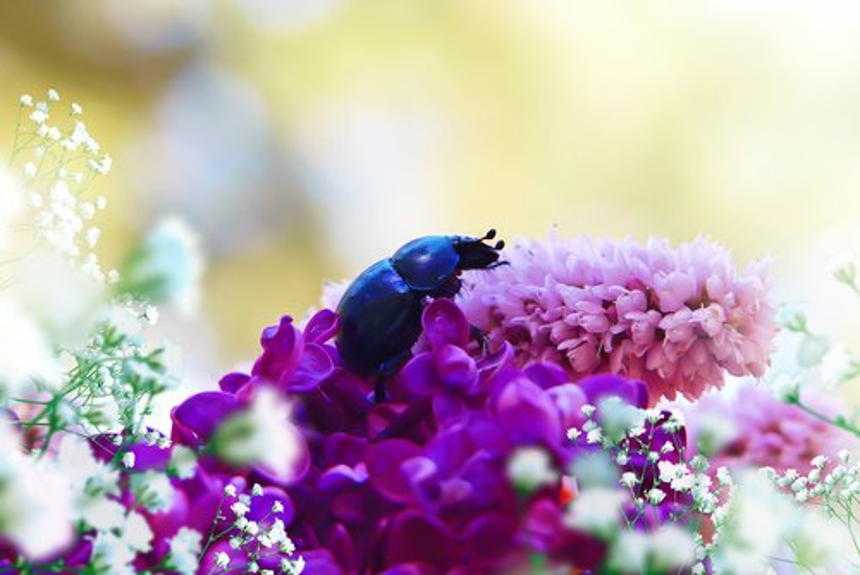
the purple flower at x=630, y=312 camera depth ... 16.6cm
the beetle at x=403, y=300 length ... 2.1cm
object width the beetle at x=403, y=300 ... 1.3cm
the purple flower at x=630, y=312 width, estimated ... 1.4cm
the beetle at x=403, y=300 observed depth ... 16.5cm
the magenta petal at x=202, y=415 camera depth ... 15.9cm
